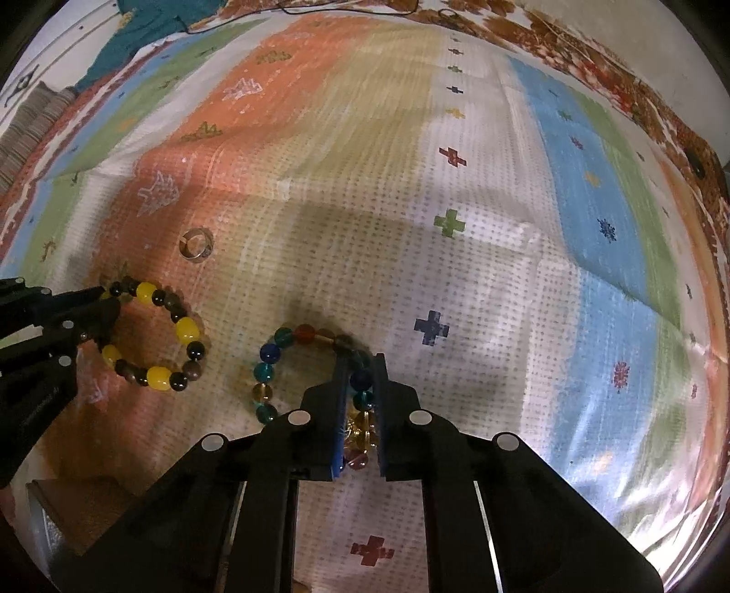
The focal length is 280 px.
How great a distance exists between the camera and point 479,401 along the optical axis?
11.5cm

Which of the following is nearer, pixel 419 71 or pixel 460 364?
pixel 460 364

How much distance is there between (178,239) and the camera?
13.6cm

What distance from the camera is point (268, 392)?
0.374 feet

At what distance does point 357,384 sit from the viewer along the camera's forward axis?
11.3 centimetres

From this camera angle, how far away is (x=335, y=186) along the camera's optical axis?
14.4cm

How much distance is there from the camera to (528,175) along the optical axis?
0.161m

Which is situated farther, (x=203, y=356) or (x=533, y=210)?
(x=533, y=210)

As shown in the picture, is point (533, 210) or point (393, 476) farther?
point (533, 210)

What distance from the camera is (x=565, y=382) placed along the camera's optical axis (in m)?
0.117

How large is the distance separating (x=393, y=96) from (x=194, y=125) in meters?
0.166

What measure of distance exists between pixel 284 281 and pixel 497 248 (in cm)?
11.1

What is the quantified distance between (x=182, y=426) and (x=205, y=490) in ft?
0.258

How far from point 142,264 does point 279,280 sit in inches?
3.68

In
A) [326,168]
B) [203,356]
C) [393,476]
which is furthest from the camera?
[326,168]

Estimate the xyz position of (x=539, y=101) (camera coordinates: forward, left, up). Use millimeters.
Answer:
(212, -200, 224)

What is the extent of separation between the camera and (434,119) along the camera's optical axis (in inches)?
6.80

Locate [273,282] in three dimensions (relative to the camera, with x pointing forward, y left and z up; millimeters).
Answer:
(130, 44, 7)

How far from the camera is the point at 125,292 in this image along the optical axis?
122mm

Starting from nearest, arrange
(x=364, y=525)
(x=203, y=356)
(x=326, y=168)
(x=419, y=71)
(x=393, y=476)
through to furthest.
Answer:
(x=393, y=476) → (x=364, y=525) → (x=203, y=356) → (x=326, y=168) → (x=419, y=71)

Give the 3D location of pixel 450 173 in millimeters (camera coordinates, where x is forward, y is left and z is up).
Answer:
(153, -52, 76)

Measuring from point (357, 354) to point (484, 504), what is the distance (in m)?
0.079

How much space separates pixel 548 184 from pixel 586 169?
83 mm
